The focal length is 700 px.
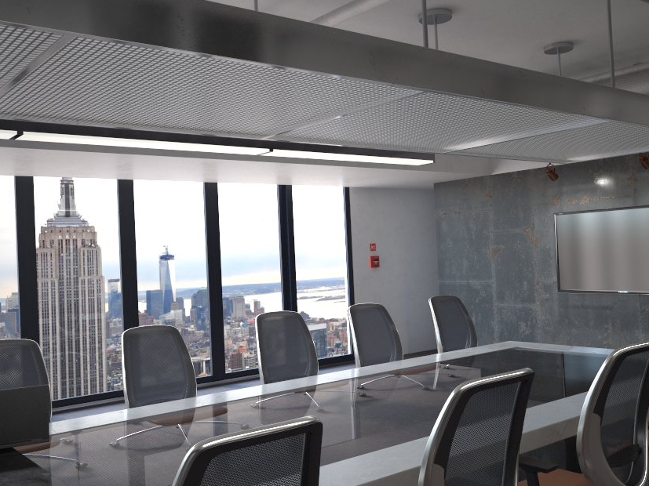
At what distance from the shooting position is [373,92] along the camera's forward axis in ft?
10.6

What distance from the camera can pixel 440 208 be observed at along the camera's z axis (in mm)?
9970

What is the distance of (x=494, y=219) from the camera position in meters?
9.26

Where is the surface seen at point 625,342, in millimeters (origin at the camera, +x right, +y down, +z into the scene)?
(3367, 1113, 7948)

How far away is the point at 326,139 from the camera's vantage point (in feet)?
14.6

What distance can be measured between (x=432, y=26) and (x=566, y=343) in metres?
4.64

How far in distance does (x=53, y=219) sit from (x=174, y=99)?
4.97 m

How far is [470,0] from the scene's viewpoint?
5.02 meters

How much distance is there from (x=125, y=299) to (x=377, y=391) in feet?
15.3

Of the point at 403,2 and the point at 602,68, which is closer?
the point at 403,2

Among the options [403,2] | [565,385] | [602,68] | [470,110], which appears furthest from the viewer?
[602,68]

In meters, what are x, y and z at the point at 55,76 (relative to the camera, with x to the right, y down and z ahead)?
(-1.05, -0.65, 2.66)

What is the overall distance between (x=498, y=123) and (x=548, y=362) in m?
1.82

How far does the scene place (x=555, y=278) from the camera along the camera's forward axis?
8598 millimetres

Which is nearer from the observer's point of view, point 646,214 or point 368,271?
point 646,214

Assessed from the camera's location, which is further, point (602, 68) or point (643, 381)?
point (602, 68)

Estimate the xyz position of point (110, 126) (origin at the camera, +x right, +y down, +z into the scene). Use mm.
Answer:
(-1116, -607, 3584)

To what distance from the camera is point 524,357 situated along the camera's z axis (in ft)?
17.1

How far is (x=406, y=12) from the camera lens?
5203 mm

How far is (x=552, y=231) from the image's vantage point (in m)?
8.61

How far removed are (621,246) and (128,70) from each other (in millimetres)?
6594

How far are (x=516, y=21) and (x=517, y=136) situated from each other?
53.5 inches

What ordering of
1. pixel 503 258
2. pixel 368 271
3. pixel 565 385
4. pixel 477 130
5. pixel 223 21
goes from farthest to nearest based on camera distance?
pixel 368 271 > pixel 503 258 > pixel 477 130 > pixel 565 385 > pixel 223 21
